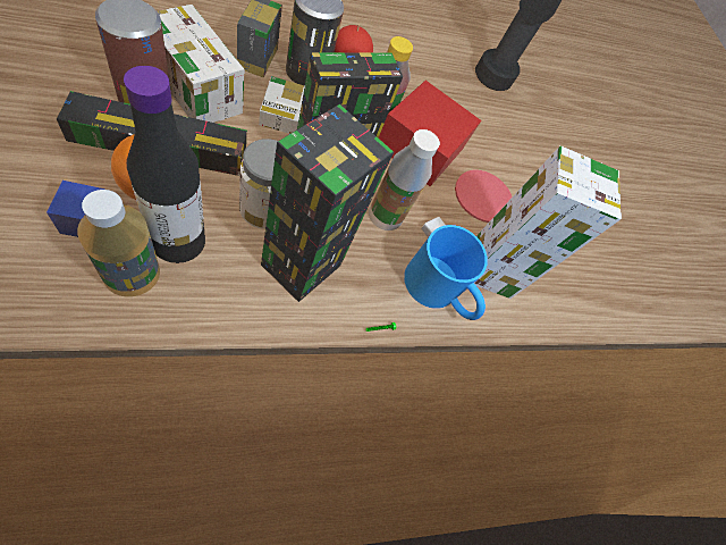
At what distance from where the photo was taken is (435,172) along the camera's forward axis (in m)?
0.64

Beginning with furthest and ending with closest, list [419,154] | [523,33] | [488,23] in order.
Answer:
[488,23], [523,33], [419,154]

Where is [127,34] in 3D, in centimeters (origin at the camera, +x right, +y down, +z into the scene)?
(-25.4, -25.6, 48.6)

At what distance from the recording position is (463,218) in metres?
0.65

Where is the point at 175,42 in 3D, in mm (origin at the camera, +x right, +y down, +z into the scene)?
(-232, -284, 557)

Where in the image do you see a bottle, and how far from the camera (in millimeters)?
(404, 181), 518 millimeters

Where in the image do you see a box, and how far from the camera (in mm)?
(259, 35), 615 mm

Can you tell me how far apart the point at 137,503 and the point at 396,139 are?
1.15 meters

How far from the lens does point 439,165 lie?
624mm

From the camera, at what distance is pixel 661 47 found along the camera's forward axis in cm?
103.8

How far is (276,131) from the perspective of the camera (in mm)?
635

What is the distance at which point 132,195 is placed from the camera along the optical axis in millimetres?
500

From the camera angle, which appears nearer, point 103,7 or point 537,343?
point 103,7

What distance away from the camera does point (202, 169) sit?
57.6cm

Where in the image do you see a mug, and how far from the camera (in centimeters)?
(454,261), 59.0 centimeters

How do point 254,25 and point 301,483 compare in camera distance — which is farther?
point 301,483

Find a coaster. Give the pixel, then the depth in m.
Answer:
(481, 194), 0.677 m

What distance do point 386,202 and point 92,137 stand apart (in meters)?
0.36

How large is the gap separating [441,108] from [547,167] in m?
0.23

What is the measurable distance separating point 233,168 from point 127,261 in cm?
20.3

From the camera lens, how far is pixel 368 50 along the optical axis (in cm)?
69.4
